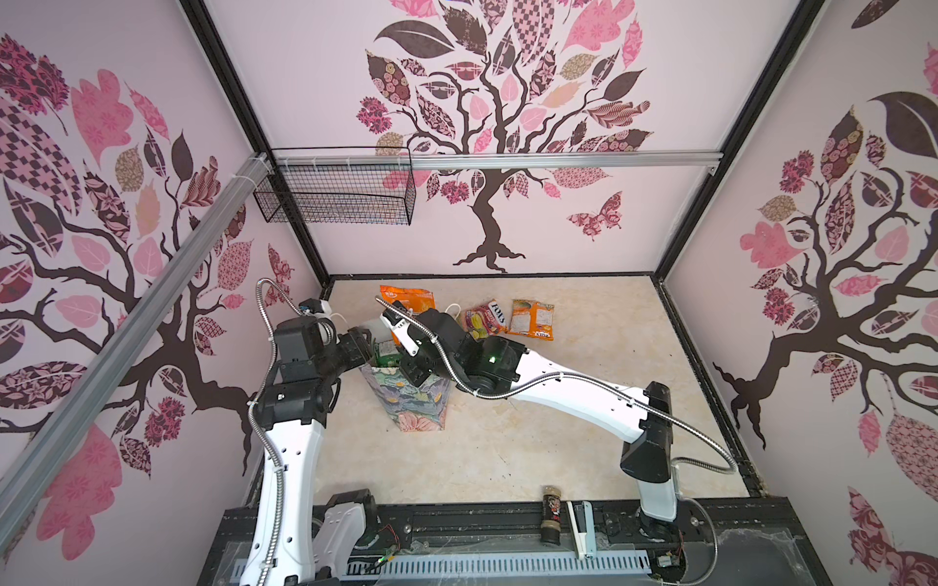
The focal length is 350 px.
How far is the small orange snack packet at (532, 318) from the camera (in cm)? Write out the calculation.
True size ≈ 14.0 cm
Opposite edges: (509, 315), (555, 322)
Size in pixels = √((555 − 509)² + (322 − 315)²) = 47 px
Distance from the camera = focal length × true size / size in pixels = 350 × 14.0 / 47 = 104.3 cm
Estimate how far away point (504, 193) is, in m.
1.053
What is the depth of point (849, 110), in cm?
64.7
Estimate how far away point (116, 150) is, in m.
0.553
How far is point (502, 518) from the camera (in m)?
0.780
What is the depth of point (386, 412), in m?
0.873
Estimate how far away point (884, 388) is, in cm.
59.6
